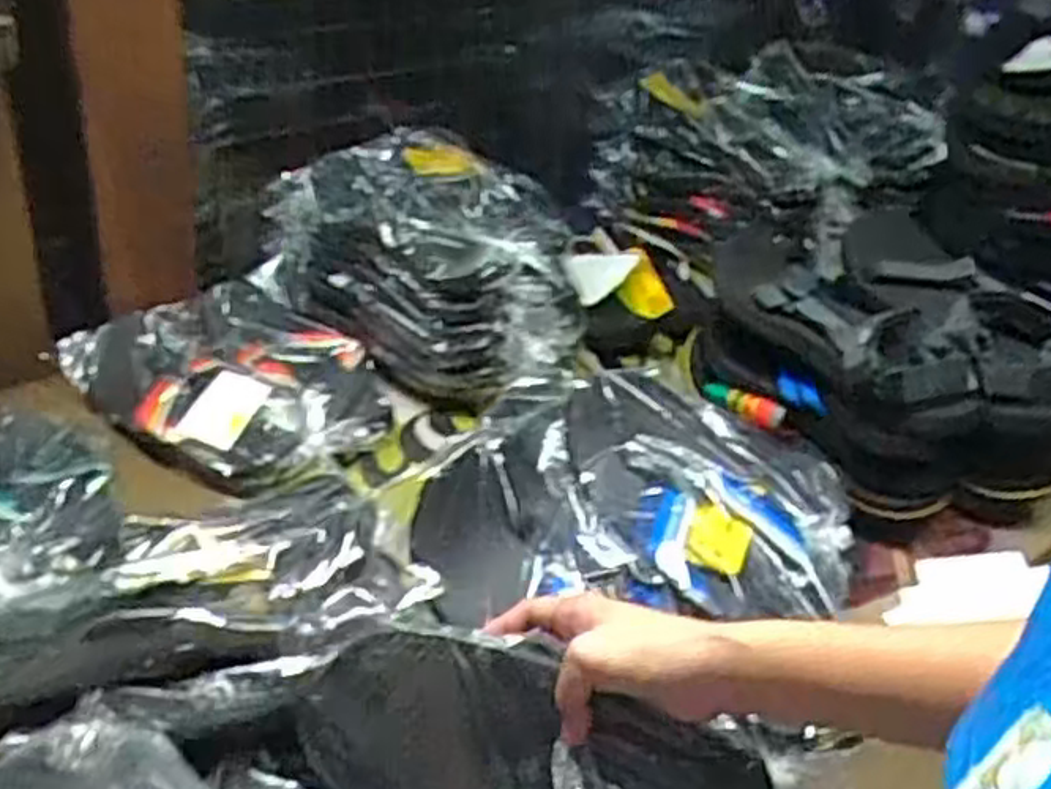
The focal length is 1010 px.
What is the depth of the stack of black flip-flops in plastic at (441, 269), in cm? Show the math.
Edge pixels: (261, 245), (569, 245)
Real size ≈ 31.4 cm
Size in the image = 569 - 261 = 308 px
Distance from the camera = focal length × real size / size in the image = 1010 × 31.4 / 308 = 103.0 cm
